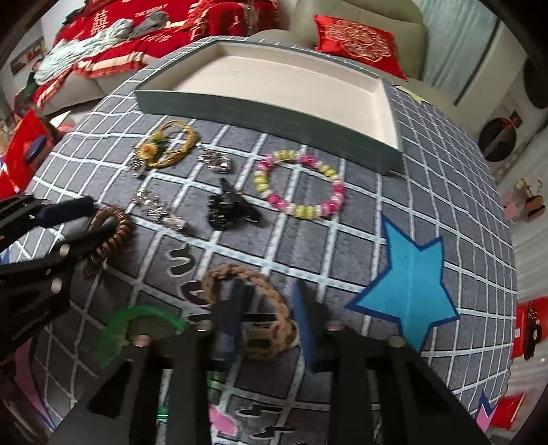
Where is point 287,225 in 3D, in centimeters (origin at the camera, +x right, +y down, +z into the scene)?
(1.3, -0.6, 14.8)

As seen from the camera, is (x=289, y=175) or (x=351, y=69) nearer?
(x=289, y=175)

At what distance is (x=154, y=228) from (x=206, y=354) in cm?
10.3

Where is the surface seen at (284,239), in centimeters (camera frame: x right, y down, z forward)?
(1.1, 0.4, 14.4)

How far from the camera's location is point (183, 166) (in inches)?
6.36

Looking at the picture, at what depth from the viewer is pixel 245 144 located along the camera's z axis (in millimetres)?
176

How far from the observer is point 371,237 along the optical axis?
152 millimetres

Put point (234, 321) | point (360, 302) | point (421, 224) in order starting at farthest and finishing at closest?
point (421, 224) → point (360, 302) → point (234, 321)

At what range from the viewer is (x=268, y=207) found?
152mm

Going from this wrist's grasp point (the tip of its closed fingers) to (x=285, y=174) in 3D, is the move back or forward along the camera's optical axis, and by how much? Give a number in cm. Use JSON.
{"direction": "forward", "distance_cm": 3.7}

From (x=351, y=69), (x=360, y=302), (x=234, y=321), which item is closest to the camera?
(x=234, y=321)

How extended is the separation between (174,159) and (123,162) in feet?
0.20

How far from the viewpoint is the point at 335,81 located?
254 millimetres

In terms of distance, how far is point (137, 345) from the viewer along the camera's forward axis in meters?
0.06

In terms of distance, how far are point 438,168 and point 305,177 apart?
211mm

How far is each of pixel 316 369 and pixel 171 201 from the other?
14.4 centimetres

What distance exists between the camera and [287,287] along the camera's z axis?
0.13 m

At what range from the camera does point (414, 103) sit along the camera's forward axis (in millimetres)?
293

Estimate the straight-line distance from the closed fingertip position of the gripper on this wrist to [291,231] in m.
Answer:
0.04

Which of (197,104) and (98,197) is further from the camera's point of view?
(197,104)

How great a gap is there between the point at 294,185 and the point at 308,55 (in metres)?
0.26

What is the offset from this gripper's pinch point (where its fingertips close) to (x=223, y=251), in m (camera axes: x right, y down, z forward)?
(-0.031, -0.025, 0.007)

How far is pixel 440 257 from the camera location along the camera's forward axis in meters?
0.15

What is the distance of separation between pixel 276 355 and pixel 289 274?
5.3 cm

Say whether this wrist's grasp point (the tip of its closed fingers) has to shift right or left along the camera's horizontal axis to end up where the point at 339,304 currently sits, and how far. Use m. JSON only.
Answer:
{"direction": "right", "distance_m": 0.046}

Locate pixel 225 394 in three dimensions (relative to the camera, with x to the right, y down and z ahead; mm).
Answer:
(-26, 98, 99)

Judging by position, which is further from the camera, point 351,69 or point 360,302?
point 351,69
